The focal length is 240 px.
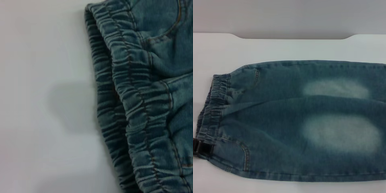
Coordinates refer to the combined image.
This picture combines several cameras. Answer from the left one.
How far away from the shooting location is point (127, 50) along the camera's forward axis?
0.24 metres

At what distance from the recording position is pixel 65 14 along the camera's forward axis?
0.933 feet

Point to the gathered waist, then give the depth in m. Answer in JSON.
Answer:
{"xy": [140, 104], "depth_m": 0.225}

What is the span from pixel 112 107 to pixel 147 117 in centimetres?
3.6

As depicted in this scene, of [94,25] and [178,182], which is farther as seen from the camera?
[94,25]

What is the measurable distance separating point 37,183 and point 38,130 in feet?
0.15

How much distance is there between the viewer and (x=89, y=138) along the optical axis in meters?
0.23

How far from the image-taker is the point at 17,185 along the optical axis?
21.5cm

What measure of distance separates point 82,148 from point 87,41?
4.64 inches

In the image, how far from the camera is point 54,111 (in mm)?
241

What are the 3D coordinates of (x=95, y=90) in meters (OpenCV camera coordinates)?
(-0.001, -0.006, 0.251)

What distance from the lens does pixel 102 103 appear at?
0.794 ft

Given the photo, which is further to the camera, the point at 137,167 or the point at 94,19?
the point at 94,19

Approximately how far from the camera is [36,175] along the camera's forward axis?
8.61 inches

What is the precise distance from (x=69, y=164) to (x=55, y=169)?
1.2 cm

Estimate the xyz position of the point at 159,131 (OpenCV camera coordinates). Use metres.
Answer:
(0.059, 0.033, 0.227)

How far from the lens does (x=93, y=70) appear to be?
259 millimetres
